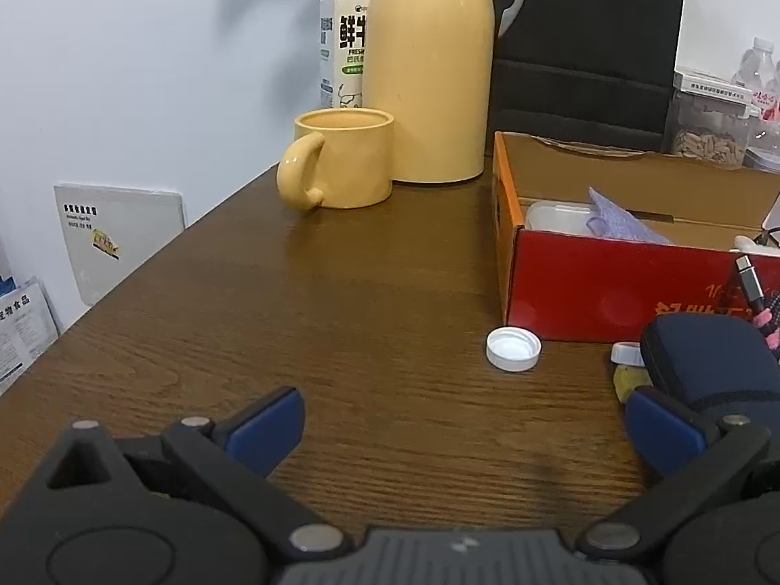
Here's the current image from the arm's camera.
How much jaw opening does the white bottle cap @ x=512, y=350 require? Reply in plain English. Something like 30 millimetres.
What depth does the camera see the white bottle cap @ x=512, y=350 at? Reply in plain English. Estimated at 273 millimetres.
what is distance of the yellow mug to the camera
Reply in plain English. Maybe 432 millimetres.
